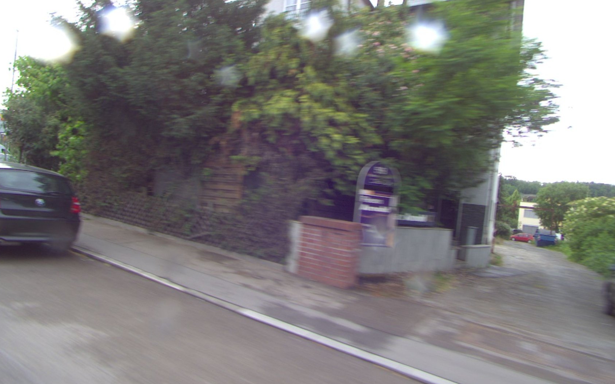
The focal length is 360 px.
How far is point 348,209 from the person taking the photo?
27.7 ft

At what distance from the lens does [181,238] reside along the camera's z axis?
8.09m

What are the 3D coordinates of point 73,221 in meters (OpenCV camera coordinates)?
(-3.83, 0.46, 5.77)

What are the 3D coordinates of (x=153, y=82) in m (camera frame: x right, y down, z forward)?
(-2.94, -2.02, 6.82)

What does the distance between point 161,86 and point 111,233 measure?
3.57 m

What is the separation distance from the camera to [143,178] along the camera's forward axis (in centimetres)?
1038

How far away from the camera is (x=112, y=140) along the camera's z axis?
971cm

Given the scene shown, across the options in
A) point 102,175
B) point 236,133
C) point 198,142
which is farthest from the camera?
point 102,175

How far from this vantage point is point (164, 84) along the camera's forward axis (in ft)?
22.4

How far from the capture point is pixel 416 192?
7571 millimetres

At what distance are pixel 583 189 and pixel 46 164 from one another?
76808mm

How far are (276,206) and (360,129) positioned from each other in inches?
91.8

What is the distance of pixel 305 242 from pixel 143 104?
422cm

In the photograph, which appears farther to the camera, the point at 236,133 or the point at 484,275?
the point at 484,275

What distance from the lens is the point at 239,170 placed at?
7.62 metres

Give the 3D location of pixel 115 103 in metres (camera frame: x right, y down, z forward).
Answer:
(-4.10, -1.82, 7.61)

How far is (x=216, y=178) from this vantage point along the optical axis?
25.9 feet

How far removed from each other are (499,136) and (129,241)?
36.6 feet

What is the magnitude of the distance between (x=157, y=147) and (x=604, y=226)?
29927 mm

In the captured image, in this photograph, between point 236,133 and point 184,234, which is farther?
point 184,234

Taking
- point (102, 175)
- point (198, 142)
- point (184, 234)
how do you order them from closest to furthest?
point (184, 234) < point (198, 142) < point (102, 175)

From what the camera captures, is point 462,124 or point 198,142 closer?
point 462,124

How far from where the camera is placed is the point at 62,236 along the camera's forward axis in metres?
5.68
